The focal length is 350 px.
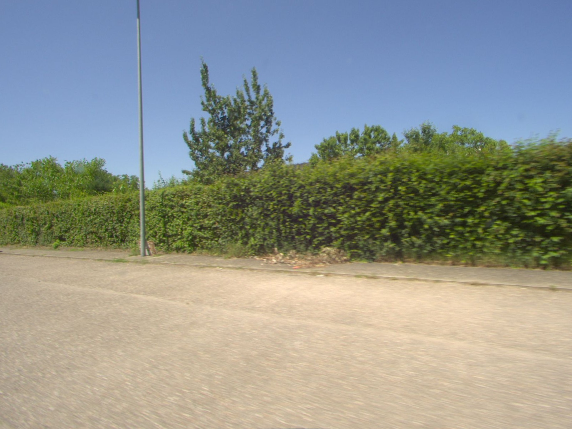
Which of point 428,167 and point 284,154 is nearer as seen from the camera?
point 428,167

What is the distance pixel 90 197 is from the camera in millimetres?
17158

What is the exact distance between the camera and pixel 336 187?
28.5 ft

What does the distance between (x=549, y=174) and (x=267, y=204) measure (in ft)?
21.0

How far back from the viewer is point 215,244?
11.0 meters

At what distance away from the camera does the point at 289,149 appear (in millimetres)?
15075

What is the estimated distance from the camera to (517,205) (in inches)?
258

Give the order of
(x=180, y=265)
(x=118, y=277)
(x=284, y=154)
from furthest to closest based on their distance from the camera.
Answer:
(x=284, y=154) → (x=180, y=265) → (x=118, y=277)

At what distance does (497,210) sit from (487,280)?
5.31ft

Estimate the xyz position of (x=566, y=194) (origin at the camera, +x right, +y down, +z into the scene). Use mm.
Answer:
(5027, -348, 6145)

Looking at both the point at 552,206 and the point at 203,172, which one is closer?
the point at 552,206

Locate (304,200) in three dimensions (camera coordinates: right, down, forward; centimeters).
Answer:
(49, -35, 921)

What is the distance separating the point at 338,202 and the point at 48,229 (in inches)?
609

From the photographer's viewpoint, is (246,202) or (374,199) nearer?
(374,199)

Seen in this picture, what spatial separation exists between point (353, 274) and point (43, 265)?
10.4 meters

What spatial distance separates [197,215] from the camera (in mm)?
11328

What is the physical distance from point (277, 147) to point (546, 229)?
10056 millimetres

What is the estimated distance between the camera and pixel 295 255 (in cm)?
938

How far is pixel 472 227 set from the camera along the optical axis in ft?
23.6

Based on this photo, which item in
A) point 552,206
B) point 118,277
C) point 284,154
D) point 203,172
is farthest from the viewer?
point 284,154

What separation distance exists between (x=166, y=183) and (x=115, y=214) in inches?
95.0

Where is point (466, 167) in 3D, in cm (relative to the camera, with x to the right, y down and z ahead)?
(378, -93, 723)

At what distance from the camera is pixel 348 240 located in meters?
8.63
